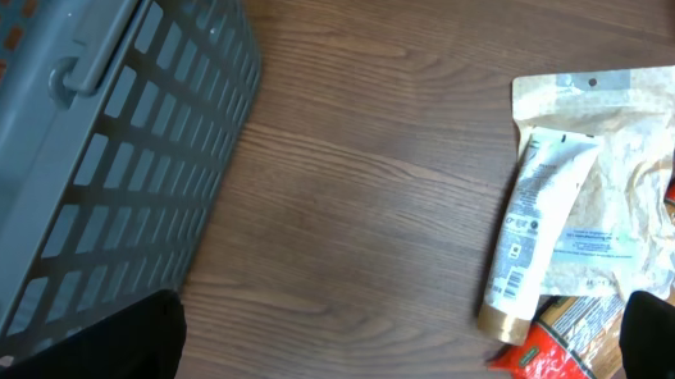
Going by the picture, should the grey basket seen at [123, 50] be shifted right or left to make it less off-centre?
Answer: right
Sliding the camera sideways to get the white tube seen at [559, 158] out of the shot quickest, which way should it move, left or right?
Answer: left
